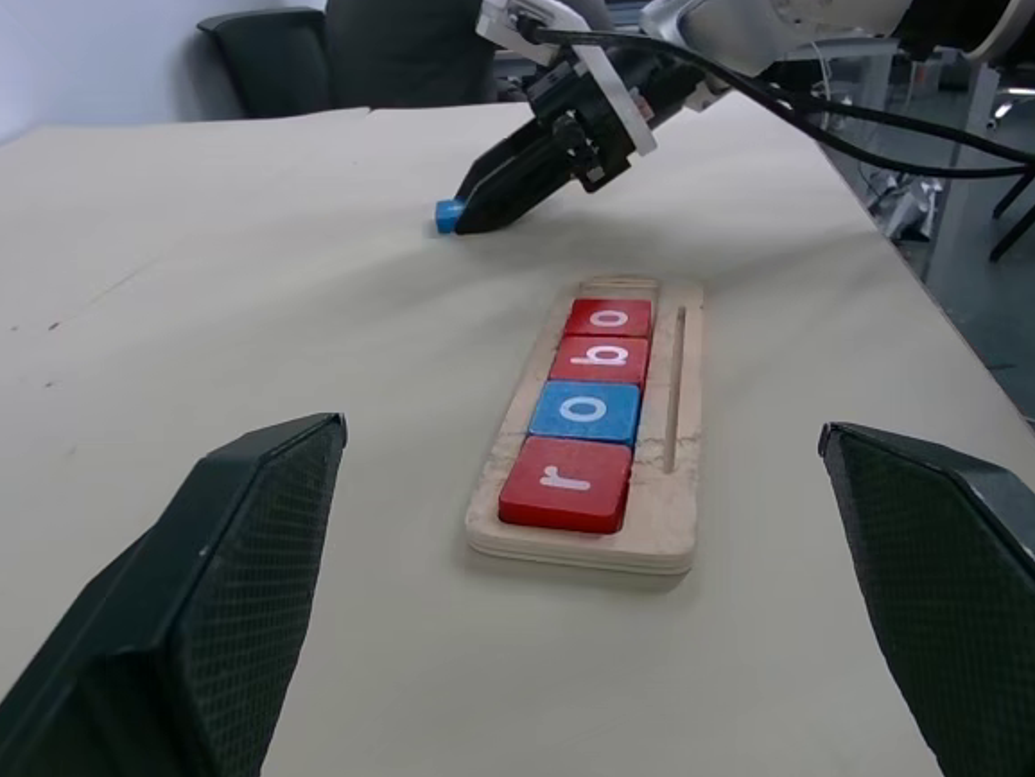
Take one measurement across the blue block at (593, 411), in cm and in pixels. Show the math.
True size: about 3.2 cm
Edges: (539, 405), (637, 416)
Size in the image = sqrt((637 - 539)^2 + (416 - 405)^2) = 99 px
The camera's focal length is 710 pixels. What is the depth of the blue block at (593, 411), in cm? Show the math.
Distance from the camera = focal length * true size / size in the image = 710 * 3.2 / 99 = 22.9 cm
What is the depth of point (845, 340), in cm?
27.3
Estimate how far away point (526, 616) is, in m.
0.17
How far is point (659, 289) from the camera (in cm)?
31.3
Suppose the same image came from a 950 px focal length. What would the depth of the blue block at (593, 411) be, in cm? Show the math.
Distance from the camera = focal length * true size / size in the image = 950 * 3.2 / 99 = 30.7 cm
